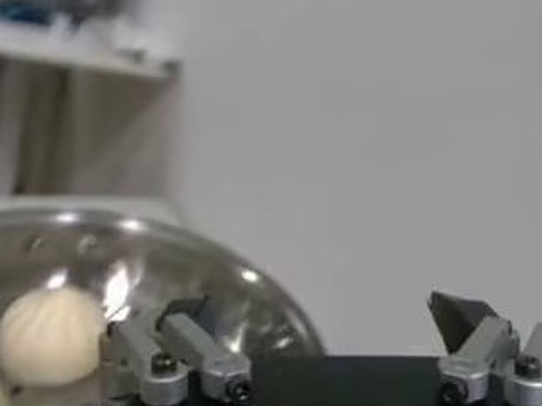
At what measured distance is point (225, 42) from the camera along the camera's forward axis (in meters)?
0.87

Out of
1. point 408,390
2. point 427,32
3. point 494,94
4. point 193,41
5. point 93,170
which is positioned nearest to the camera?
point 408,390

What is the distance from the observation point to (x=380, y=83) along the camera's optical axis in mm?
573

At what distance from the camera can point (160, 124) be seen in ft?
3.52

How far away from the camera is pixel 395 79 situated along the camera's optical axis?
21.88 inches

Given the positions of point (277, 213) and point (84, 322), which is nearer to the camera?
point (84, 322)

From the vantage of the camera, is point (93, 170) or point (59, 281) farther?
point (93, 170)

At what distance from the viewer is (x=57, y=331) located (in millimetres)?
379

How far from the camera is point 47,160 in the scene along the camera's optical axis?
1713 millimetres

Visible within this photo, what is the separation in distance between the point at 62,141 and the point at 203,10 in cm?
88.5

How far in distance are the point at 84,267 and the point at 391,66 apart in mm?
353

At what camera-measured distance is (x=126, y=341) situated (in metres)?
0.17

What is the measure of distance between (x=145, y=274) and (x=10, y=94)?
3.983ft

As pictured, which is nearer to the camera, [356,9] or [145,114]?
[356,9]

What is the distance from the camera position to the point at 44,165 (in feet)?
5.61

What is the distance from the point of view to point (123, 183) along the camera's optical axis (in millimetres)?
1225

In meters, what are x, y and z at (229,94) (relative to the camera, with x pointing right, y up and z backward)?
(-0.064, 0.169, -0.853)

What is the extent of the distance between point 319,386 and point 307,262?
1.692 ft

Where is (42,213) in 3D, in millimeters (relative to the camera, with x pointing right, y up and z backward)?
(-180, -8, -445)

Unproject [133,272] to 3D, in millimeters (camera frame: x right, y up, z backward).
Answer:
(-117, -59, -480)

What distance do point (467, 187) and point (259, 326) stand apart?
0.22m

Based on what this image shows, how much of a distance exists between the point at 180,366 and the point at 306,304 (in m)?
0.53

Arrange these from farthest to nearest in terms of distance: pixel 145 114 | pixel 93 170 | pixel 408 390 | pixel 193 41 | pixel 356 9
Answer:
pixel 93 170 > pixel 145 114 > pixel 193 41 > pixel 356 9 > pixel 408 390
